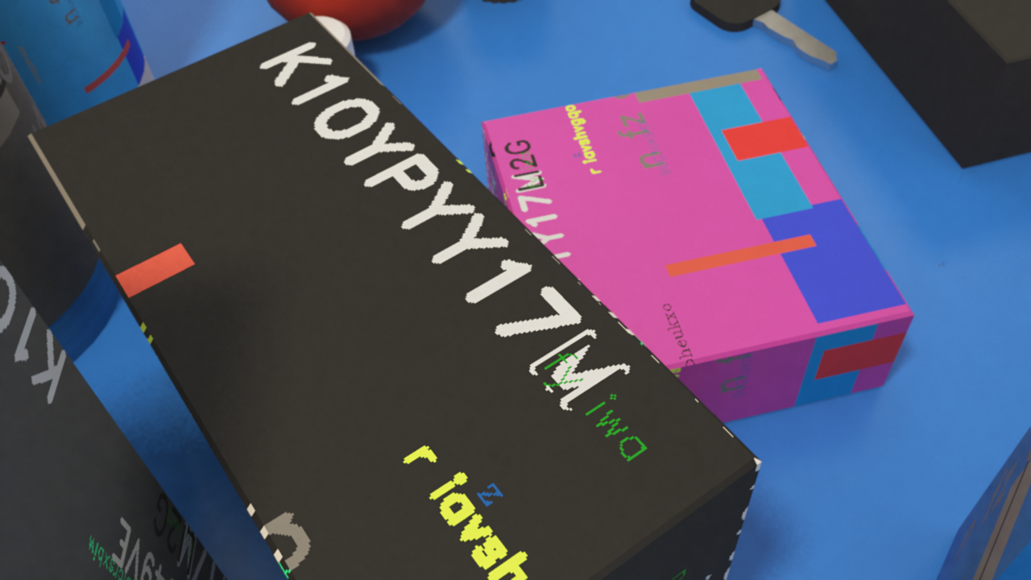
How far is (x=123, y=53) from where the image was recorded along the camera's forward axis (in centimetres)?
28.1

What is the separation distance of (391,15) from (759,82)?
116mm

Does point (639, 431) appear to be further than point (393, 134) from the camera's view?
No

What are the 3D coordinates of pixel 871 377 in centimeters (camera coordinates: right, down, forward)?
(8.2, 2.0, 22.5)

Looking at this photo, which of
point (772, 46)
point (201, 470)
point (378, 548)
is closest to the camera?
point (378, 548)

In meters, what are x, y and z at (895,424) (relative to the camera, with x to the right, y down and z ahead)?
(0.087, 0.031, 0.224)

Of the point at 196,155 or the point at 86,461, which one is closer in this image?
the point at 86,461

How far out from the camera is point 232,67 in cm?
19.4

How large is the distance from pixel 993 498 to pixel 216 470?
16.2cm

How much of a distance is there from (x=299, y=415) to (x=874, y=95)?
0.220 meters

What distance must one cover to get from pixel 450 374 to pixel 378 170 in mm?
46

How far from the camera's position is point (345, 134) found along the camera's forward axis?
0.180 metres

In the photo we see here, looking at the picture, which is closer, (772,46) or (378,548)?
(378,548)

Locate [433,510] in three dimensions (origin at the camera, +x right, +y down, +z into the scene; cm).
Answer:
(-1.1, 3.0, 13.2)

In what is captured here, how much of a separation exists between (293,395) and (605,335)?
0.156ft

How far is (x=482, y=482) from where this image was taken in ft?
0.441

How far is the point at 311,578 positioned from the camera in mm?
127

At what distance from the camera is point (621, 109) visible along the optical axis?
25.2cm

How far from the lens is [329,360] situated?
148mm

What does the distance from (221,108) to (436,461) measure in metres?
0.089

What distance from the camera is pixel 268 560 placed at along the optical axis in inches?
8.30

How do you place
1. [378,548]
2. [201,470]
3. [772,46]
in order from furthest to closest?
[772,46], [201,470], [378,548]

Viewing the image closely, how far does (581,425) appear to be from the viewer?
0.457 feet
